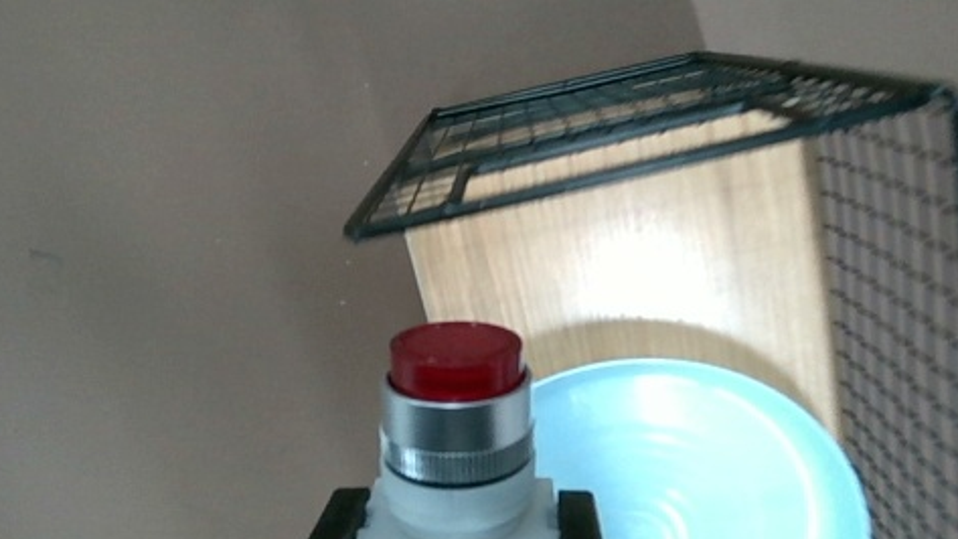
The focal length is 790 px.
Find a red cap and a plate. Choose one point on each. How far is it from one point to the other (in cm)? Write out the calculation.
Red cap: at (444, 359), depth ≈ 13.4 cm
Plate: at (728, 495), depth ≈ 31.9 cm
Offset across the image ≈ 12.7 cm
Depth offset = 31.9 - 13.4 = 18.5 cm
Distance = sqrt(offset across the image^2 + depth offset^2) = sqrt(12.7^2 + 18.5^2) = 22.4 cm
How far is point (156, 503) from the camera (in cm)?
50.1
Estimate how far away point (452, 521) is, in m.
0.13
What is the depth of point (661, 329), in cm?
30.2
